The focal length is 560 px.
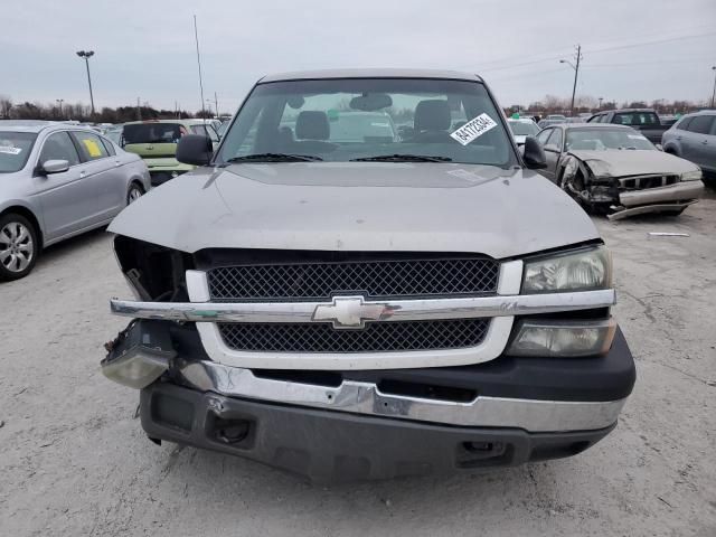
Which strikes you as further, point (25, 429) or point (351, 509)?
point (25, 429)

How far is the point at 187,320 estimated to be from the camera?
2.05 m

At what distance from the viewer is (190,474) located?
2658 millimetres

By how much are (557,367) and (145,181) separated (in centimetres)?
857

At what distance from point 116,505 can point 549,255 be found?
6.94ft

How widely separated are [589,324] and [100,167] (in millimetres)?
7538

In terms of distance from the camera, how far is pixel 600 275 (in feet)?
6.82

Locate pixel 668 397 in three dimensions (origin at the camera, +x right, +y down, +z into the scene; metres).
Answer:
(1.89, 0.79, 3.39)

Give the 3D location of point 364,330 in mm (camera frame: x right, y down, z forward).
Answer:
(22, 227, 2035)

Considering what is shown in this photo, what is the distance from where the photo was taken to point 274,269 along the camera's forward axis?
6.75 feet

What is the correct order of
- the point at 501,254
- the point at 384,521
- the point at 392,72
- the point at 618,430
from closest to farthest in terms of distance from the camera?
the point at 501,254, the point at 384,521, the point at 618,430, the point at 392,72

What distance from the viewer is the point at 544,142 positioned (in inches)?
464

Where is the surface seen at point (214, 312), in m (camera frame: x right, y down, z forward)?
(-0.52, 0.16, 2.01)

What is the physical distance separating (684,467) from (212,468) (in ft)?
7.50

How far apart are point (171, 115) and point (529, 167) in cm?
4307

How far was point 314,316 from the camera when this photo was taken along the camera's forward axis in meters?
1.96

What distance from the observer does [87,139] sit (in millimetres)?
7980

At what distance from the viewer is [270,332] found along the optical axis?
2.10 meters

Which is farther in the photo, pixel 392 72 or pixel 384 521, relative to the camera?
pixel 392 72

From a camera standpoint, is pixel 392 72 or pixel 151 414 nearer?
pixel 151 414

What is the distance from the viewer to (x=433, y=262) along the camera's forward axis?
6.65 feet

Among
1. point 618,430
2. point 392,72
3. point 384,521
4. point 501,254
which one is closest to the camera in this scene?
point 501,254

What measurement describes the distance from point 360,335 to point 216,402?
1.91 feet
